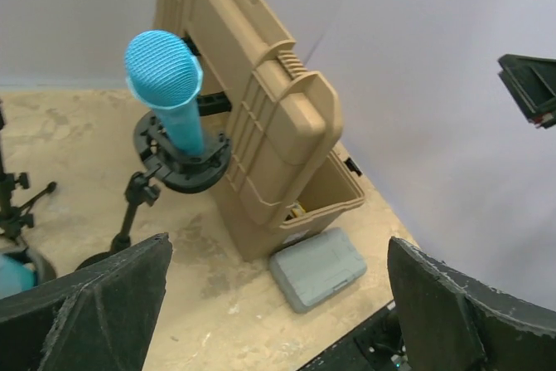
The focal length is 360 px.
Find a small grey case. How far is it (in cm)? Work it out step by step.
Pixel: (319, 267)
Edge pixels: (301, 240), (334, 294)
Size in the image = sqrt((334 - 301)^2 + (294 - 240)^2) = 63 px
Actual size: about 12.2 cm
Distance from the camera = focal length * actual size / size in the image = 360 * 12.2 / 63 = 69.7 cm
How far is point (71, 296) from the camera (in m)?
0.08
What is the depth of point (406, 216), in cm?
99.7
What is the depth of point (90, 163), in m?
0.67
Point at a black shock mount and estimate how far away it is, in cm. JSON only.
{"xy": [182, 155], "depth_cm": 36.4}
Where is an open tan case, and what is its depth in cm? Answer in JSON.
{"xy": [273, 122], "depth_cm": 40.4}
